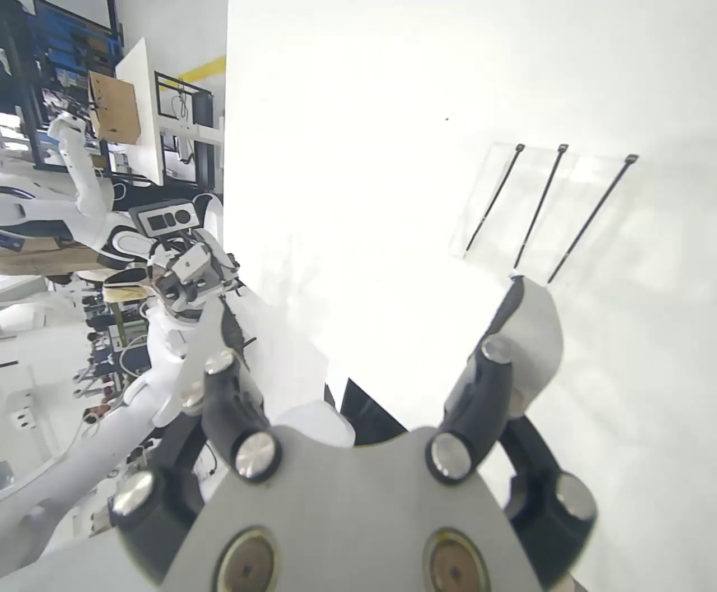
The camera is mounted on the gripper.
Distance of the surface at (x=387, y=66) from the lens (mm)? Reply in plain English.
The surface at (x=387, y=66) sits 285 millimeters from the camera.
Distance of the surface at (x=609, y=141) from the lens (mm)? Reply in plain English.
The surface at (x=609, y=141) sits 181 millimeters from the camera.
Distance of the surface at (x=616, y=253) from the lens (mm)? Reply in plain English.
The surface at (x=616, y=253) sits 187 millimeters from the camera.
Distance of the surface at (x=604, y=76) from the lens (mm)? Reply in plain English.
The surface at (x=604, y=76) sits 177 millimeters from the camera.
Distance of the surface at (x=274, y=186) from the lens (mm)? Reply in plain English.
The surface at (x=274, y=186) sits 472 millimeters from the camera.
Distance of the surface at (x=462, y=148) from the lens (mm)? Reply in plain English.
The surface at (x=462, y=148) sits 246 millimeters from the camera.
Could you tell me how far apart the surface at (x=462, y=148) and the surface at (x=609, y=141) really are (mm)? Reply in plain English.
Between the surface at (x=462, y=148) and the surface at (x=609, y=141), the distance is 107 millimeters.
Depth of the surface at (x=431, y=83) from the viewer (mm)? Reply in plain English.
The surface at (x=431, y=83) is at a depth of 256 millimeters.
